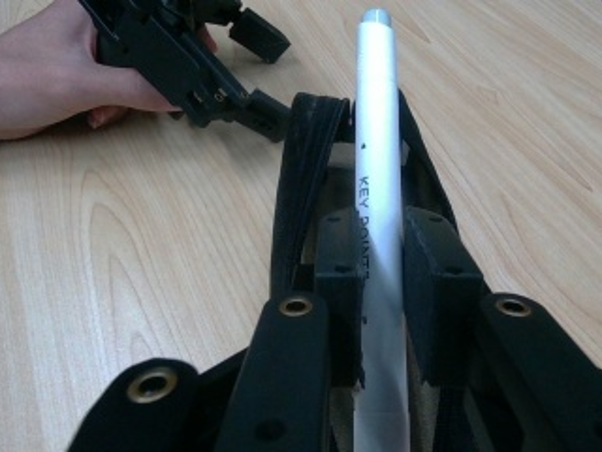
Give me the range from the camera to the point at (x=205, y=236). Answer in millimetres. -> 242
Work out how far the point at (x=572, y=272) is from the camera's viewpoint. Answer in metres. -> 0.220
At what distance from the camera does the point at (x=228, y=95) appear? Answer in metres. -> 0.233
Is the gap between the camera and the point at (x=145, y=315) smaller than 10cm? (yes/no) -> no
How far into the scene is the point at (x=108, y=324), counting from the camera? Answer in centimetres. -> 21.6
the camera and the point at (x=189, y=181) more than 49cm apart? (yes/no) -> no
